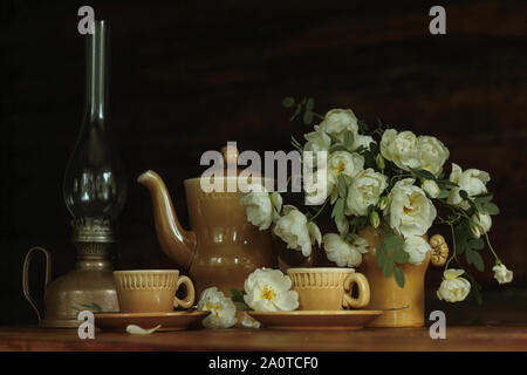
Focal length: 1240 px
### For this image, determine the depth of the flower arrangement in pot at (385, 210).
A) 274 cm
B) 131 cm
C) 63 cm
B)

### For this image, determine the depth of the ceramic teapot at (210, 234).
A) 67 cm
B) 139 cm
B)

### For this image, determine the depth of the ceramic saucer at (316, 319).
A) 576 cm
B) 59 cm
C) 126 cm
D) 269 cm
C)

